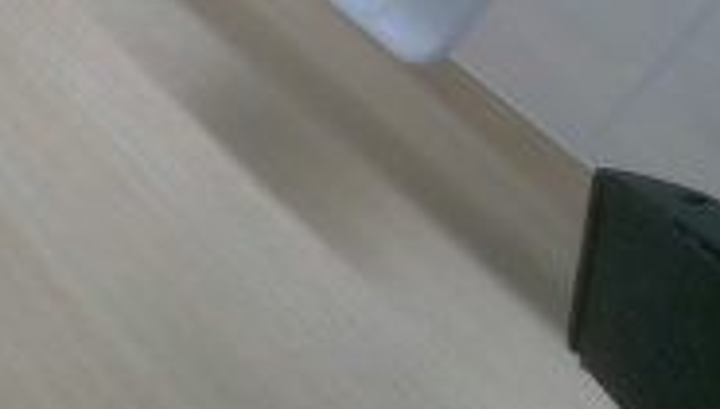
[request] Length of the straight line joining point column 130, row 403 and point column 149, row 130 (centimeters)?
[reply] Roughly 6.3 centimeters
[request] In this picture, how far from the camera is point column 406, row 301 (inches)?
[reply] Roughly 7.5 inches
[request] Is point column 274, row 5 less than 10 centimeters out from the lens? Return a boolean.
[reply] False
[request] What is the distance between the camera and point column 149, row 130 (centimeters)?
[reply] Roughly 19.5 centimeters
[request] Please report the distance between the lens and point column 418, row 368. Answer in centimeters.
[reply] Roughly 18.6 centimeters
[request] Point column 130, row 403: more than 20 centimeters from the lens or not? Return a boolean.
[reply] False
